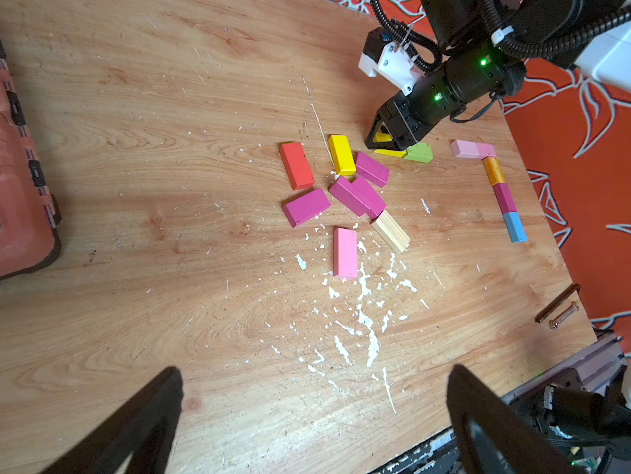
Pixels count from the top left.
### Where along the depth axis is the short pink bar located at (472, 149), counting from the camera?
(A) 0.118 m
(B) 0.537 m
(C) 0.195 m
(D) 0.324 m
B

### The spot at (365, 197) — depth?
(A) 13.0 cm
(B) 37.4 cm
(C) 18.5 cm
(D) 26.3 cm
B

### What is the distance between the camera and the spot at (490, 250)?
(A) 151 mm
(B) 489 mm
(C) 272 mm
B

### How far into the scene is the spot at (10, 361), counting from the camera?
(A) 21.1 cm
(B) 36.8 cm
A

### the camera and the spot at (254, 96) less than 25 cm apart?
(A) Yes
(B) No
B

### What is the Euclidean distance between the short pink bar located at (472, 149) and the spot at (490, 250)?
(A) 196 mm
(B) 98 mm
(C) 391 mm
A

